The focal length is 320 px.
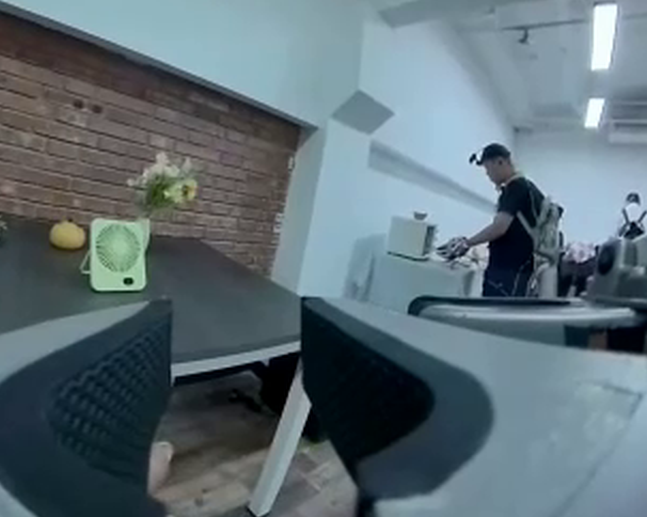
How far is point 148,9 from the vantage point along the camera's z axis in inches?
30.57

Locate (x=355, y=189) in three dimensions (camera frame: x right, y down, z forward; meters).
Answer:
(0.193, -0.391, 1.879)

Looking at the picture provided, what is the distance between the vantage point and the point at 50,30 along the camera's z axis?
644mm

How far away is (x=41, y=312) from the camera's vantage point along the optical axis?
45.2 centimetres

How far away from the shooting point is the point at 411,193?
9.310 feet

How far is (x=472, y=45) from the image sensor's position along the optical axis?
3.161m

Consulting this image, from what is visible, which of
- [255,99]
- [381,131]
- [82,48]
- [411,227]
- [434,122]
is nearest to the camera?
[82,48]

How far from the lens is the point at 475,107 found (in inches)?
142.01

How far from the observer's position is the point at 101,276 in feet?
2.032

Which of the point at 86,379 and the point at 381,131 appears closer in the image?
the point at 86,379

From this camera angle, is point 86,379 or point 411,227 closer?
point 86,379

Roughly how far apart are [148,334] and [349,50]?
174.8 cm

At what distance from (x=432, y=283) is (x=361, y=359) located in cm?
220.9

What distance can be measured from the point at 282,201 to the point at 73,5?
53.42 inches

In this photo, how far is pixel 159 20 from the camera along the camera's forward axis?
2.695 feet

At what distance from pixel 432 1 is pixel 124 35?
4.992 ft

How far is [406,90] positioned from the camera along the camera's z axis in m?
2.232

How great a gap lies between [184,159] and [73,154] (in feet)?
1.515

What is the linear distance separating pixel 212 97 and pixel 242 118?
0.194 m

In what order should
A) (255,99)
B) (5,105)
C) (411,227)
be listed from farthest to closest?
(411,227) → (255,99) → (5,105)

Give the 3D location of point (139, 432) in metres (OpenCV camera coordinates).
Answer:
(-0.052, 0.058, 0.092)

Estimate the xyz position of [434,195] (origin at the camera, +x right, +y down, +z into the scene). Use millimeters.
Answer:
(1143, -590, 3301)
